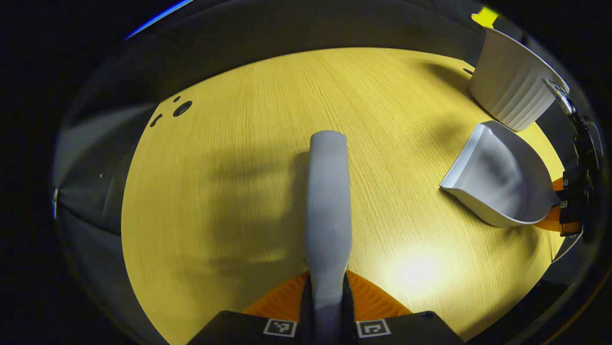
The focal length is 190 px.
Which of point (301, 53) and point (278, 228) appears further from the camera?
point (301, 53)

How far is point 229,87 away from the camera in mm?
319

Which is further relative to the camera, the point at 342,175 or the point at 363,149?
the point at 363,149

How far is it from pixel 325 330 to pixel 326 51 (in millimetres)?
523

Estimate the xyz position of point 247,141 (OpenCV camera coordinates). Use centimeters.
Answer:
(-7.8, -4.7, 23.6)

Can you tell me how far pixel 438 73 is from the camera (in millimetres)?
288

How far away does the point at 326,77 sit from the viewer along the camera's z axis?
288 millimetres

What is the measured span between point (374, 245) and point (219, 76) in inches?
19.17

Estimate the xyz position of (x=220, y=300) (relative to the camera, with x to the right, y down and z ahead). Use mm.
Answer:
(-107, 160, 147)

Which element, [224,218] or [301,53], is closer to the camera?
[224,218]

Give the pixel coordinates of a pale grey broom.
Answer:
(328,209)

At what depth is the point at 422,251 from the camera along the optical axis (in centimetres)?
14.7

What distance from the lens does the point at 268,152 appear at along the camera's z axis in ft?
0.729

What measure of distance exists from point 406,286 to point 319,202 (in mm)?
136

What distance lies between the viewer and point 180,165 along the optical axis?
0.241 meters

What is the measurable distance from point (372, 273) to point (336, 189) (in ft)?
0.339

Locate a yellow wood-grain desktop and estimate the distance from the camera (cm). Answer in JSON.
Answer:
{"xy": [235, 169], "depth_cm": 21.8}

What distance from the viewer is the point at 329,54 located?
34.2 cm

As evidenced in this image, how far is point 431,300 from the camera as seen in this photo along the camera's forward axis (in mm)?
116
